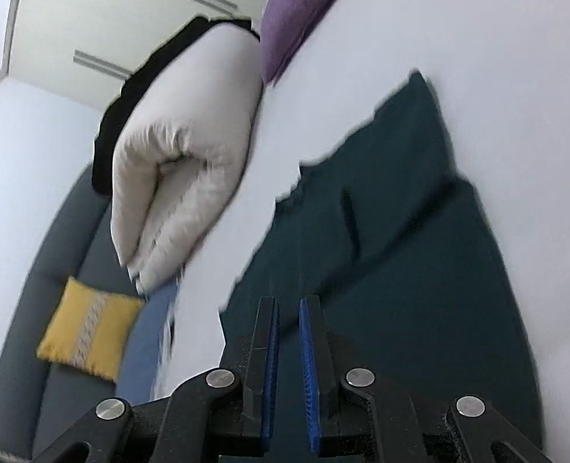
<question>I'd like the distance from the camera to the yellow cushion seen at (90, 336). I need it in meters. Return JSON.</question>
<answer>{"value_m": 1.323}</answer>
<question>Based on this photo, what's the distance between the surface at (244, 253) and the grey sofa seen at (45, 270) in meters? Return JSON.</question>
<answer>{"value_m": 1.447}</answer>
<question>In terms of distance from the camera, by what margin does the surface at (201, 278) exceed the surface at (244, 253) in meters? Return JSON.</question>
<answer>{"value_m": 0.275}</answer>
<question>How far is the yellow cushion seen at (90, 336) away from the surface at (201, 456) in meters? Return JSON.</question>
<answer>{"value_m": 1.561}</answer>
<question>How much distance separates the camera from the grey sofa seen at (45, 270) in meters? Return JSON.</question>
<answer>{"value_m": 1.565}</answer>
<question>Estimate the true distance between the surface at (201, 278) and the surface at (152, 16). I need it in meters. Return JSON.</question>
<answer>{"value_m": 1.997}</answer>
